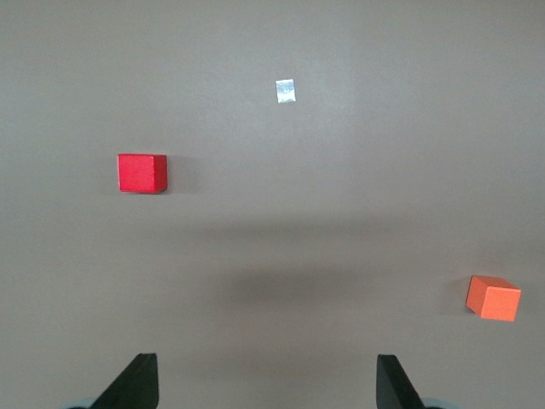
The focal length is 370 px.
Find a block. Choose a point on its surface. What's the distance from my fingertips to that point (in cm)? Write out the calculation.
Where the fingertips would meet: pixel (268, 362), depth ~ 16.4 cm
Block: pixel (494, 297), depth ~ 52.5 cm
Forward = object depth - fingertip depth = 52.5 - 16.4 = 36.1 cm
Right of the fingertips ~ 29.9 cm
Down from the fingertips ~ 4.5 cm
Distance = sqrt(forward**2 + right**2 + down**2) = sqrt(36.1**2 + 29.9**2 + 4.5**2) = 47.1 cm
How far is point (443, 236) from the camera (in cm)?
55.5
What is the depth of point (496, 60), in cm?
50.7
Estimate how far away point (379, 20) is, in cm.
49.6
